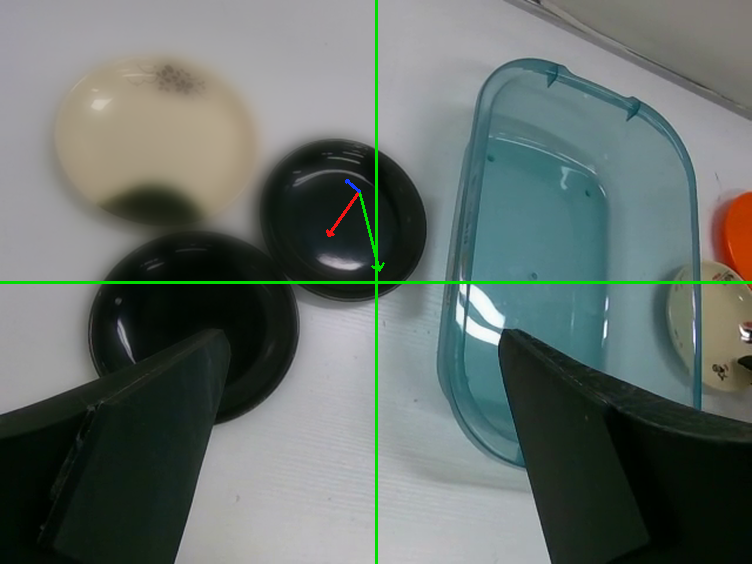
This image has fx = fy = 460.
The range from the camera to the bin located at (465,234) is 36.1 centimeters.
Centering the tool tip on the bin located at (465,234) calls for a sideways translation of 7.4 centimeters to the right.
